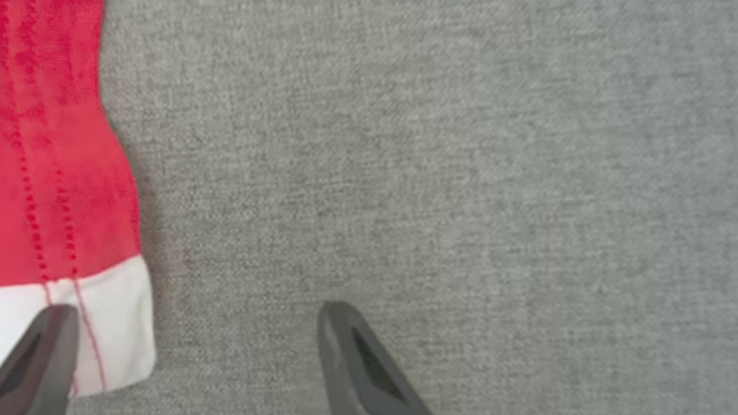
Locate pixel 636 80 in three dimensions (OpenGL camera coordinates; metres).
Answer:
(0.046, 0.022, -0.123)

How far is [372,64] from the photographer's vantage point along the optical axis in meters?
0.119

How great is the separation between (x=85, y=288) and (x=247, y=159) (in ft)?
0.128

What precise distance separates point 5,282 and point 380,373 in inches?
2.89

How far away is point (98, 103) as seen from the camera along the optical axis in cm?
11.3

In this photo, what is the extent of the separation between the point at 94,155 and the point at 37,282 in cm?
2.7

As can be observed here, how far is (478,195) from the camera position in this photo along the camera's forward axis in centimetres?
11.8

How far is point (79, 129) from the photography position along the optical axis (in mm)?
110

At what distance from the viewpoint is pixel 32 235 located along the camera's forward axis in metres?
0.106

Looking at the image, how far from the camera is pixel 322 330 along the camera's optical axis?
3.99 inches

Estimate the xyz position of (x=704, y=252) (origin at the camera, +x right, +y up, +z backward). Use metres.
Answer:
(0.057, -0.008, -0.121)

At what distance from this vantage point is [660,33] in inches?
4.89

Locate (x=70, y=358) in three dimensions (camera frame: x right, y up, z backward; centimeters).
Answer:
(-4.7, -2.4, -8.9)

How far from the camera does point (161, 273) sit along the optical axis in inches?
4.37

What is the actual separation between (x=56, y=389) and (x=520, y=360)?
0.266 ft

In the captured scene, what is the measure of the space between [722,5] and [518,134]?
0.042m

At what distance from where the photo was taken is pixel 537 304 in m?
0.118

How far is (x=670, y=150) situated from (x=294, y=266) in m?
0.069
